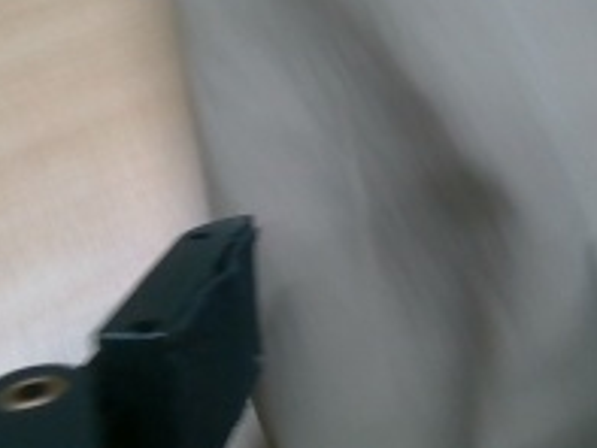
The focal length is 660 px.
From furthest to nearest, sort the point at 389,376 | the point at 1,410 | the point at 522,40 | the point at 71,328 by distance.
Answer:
the point at 522,40
the point at 71,328
the point at 389,376
the point at 1,410

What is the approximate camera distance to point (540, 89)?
0.147m

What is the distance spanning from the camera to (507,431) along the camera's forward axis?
0.306 feet

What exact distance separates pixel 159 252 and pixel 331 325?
0.047 metres

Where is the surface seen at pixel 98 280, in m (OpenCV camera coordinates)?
(-0.039, 0.011, 0.136)

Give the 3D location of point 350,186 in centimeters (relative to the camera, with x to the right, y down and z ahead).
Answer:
(1.0, -0.7, 12.7)

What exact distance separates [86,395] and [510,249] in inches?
2.96

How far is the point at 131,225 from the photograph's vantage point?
5.59 inches

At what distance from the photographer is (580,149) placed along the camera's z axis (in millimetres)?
137

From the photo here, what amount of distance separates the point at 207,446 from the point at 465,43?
0.111m

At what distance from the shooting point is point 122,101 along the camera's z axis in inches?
6.22

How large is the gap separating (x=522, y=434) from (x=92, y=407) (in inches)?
2.37

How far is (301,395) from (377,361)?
0.013 metres

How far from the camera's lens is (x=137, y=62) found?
164 mm

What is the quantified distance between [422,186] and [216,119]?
45 mm

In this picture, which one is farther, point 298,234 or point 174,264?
point 298,234

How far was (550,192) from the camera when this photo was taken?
12.3cm

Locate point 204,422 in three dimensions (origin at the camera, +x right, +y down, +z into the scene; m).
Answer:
(-0.010, 0.022, 0.076)

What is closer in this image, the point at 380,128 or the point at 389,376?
the point at 389,376

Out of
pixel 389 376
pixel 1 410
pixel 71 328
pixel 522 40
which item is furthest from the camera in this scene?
pixel 522 40

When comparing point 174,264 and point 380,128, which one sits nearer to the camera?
point 174,264

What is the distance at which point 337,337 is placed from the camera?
105 millimetres

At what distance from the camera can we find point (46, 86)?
161 millimetres
